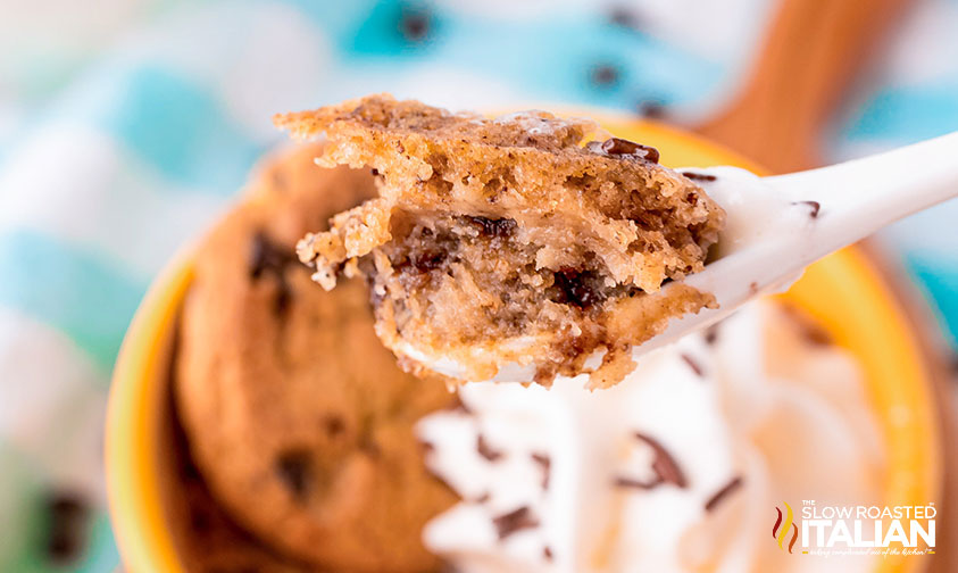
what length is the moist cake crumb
around 4.5 cm

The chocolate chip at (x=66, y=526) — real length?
I make the chocolate chip at (x=66, y=526) about 1.1 cm.

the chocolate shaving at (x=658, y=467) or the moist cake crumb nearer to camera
That's the moist cake crumb.

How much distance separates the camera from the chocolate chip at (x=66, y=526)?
Approximately 18.6 cm.

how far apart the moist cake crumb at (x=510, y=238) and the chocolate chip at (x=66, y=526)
Approximately 9.9 cm.

